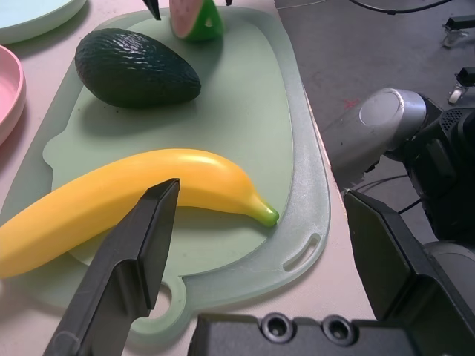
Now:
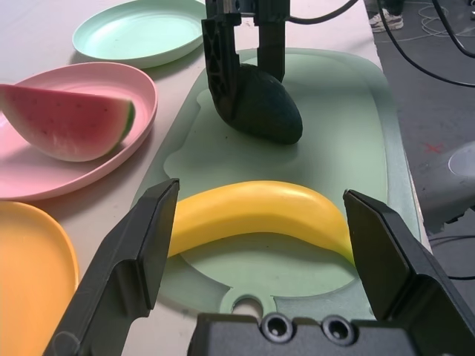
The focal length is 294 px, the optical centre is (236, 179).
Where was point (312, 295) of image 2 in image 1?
[224, 265]
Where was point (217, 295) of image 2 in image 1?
hidden
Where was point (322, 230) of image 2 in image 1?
[224, 193]
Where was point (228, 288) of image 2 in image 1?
hidden
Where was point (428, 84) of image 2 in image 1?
[340, 44]
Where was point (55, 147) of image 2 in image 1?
out of view
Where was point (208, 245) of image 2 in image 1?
[103, 236]
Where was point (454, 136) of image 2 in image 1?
[367, 91]
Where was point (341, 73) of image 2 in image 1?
[239, 28]
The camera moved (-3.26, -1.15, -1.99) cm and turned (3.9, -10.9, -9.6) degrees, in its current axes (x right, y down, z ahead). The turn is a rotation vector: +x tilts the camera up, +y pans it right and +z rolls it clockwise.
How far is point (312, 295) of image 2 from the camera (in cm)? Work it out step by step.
In image 1: (224, 265)
Lens distortion: small
Corrected for the turn = (224, 265) rotated by (-3.9, 10.9, 9.6) degrees = (264, 289)
Shift in x = 264 - 312 = -48 px
Pixels from centre = 264 - 236 = 28 px
Depth = (focal length × move right - pixels from centre × move ahead) / shift = (294 × (-3.26) - 28 × (-1.99)) / (-48) = (-958.44 - (-55.72)) / (-48) = -902.72 / (-48) = 18.8 cm
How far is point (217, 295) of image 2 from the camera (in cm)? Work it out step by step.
In image 1: hidden, so can't triangulate
Depth ≈ 19.0 cm
